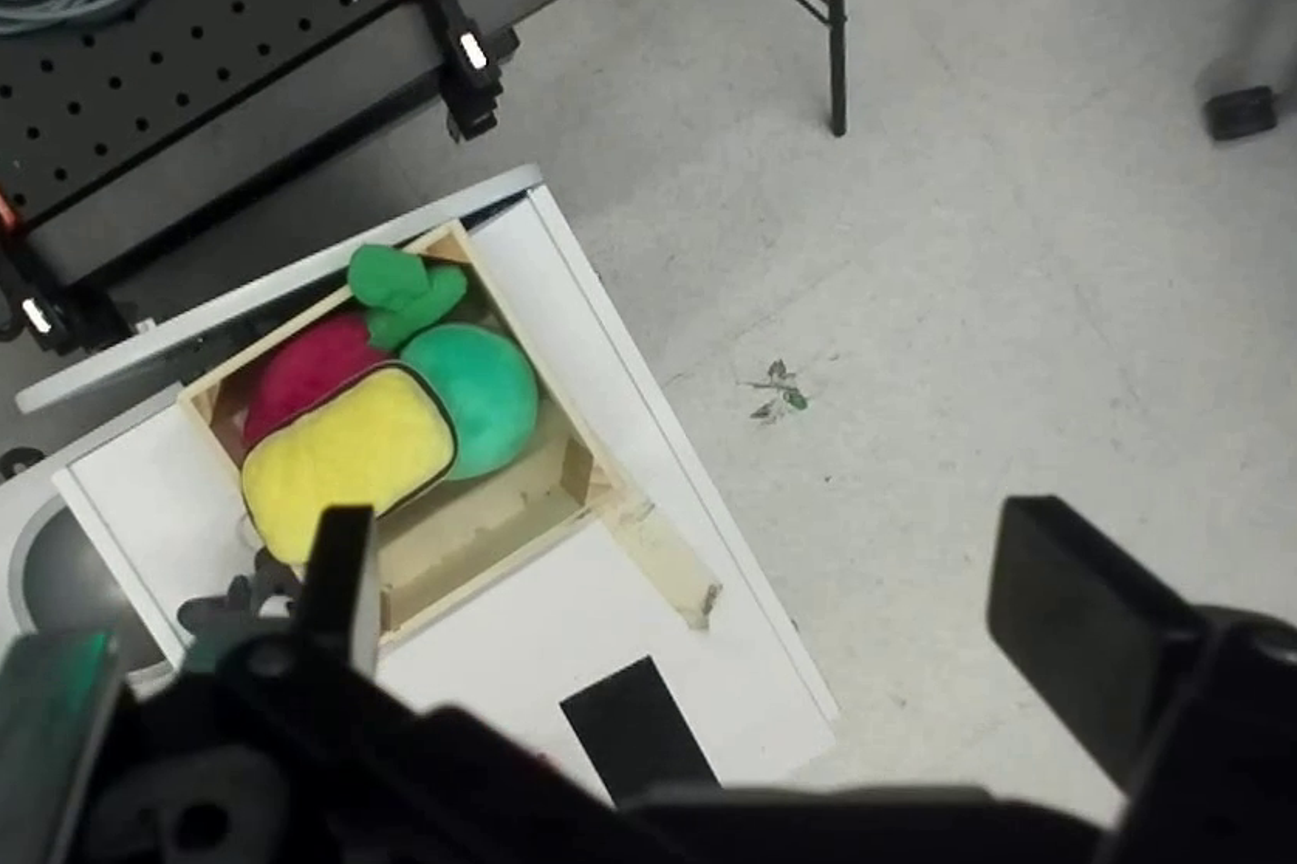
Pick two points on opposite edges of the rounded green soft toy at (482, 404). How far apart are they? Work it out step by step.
Physical size ≈ 6.0 cm
Opposite edges: (450, 324), (506, 464)
Apparent size = √((506 - 450)² + (464 - 324)²) = 151 px
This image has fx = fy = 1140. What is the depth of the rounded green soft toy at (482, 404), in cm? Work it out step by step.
Distance = focal length × physical size / apparent size = 1140 × 6.0 / 151 = 45.3 cm
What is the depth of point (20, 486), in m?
0.86
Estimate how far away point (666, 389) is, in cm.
132.7
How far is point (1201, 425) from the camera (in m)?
1.38
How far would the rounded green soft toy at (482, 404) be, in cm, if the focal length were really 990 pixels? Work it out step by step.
Distance = focal length × physical size / apparent size = 990 × 6.0 / 151 = 39.3 cm
